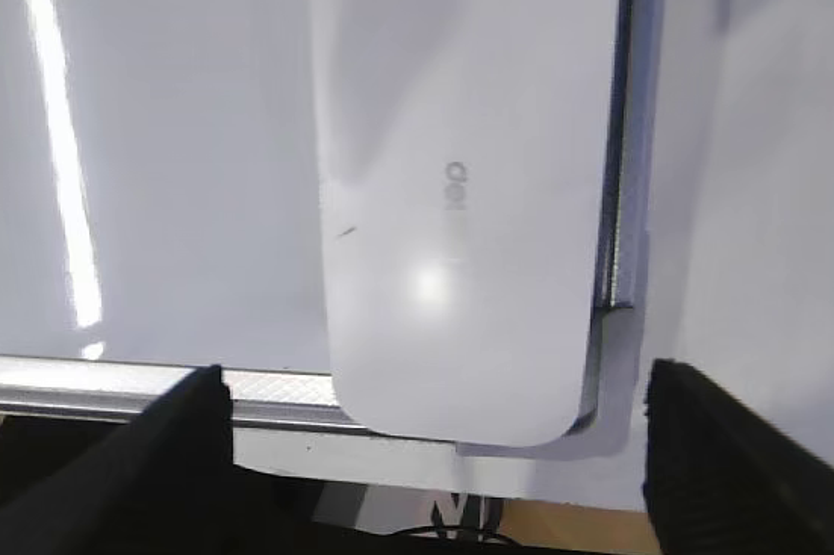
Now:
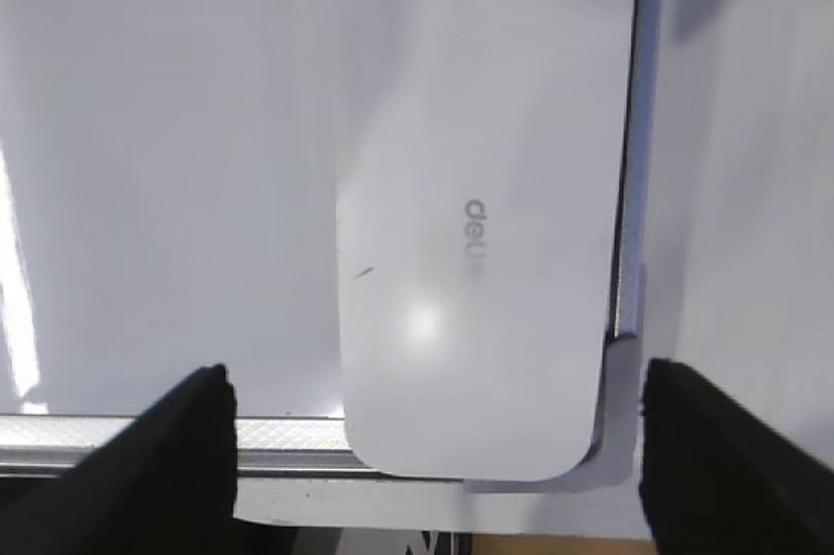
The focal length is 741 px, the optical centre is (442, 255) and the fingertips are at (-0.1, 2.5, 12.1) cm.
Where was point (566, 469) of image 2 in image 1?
[555, 436]
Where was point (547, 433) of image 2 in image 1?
[533, 399]
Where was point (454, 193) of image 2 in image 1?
[435, 154]
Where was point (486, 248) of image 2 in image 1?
[468, 211]
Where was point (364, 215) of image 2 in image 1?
[346, 173]
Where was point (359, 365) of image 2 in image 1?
[346, 325]
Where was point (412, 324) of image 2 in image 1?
[398, 285]
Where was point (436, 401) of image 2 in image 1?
[422, 363]
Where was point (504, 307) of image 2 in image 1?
[488, 272]
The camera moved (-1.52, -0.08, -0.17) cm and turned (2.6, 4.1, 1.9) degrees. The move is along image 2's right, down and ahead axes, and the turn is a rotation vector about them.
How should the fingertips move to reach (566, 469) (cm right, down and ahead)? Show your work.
Same point in image 1: (555, 436)
Lens distortion: small
With the camera's turn undone = (555, 436) rotated by (-2.6, -4.1, -1.9) degrees = (509, 467)
Shift in x = 509 - 566 = -57 px
Pixels from centre = 509 - 442 = 67 px
Depth = (focal length * move right - pixels from centre * move ahead) / shift = (741 * (-1.52) - 67 * (-0.17)) / (-57) = (-1126.32 - (-11.39)) / (-57) = -1114.93 / (-57) = 19.6 cm
Right of the camera = (x - centre x) * depth / focal length = (566 - 442) * 19.6 / 741 = 3.3 cm
Down from the camera = (y - centre y) * depth / focal length = (469 - 255) * 19.6 / 741 = 5.7 cm
Offset = (right, down, depth) - fingertips = (3.3, 5.7, 19.6) - (-0.1, 2.5, 12.1) = (3.4, 3.2, 7.5) cm
Is that point where the fingertips would close? no
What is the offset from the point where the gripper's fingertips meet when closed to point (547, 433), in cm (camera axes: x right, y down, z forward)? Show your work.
Same point in image 1: (533, 399)
Lens distortion: small
With the camera's turn undone = (533, 399) rotated by (-2.6, -4.1, -1.9) degrees = (485, 431)
Shift in x = 485 - 547 = -62 px
Pixels from centre = 485 - 442 = 43 px
Depth = (focal length * move right - pixels from centre * move ahead) / shift = (741 * (-1.52) - 43 * (-0.17)) / (-62) = (-1126.32 - (-7.31)) / (-62) = -1119.01 / (-62) = 18.0 cm
Right of the camera = (x - centre x) * depth / focal length = (547 - 442) * 18.0 / 741 = 2.6 cm
Down from the camera = (y - centre y) * depth / focal length = (433 - 255) * 18.0 / 741 = 4.3 cm
Offset = (right, down, depth) - fingertips = (2.6, 4.3, 18.0) - (-0.1, 2.5, 12.1) = (2.7, 1.8, 5.9) cm
Is that point where the fingertips would close? no
